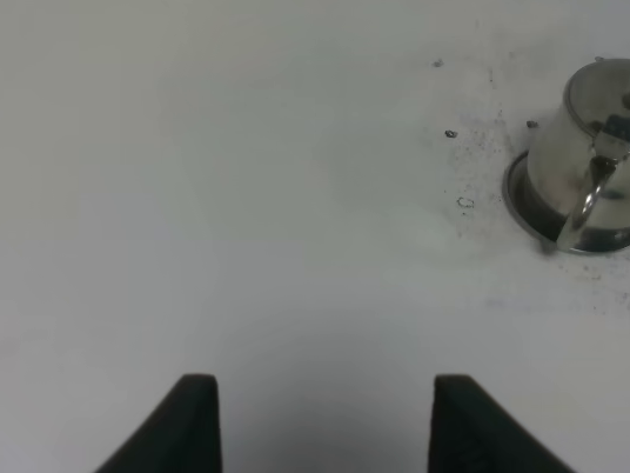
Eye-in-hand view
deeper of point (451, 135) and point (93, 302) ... point (451, 135)
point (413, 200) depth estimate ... 46.2 centimeters
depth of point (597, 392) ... 39.0 centimeters
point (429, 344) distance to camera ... 40.2 centimeters
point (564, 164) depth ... 41.6 centimeters
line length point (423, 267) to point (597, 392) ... 11.5 centimeters
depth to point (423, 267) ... 43.2 centimeters
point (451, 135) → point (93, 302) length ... 26.1 centimeters
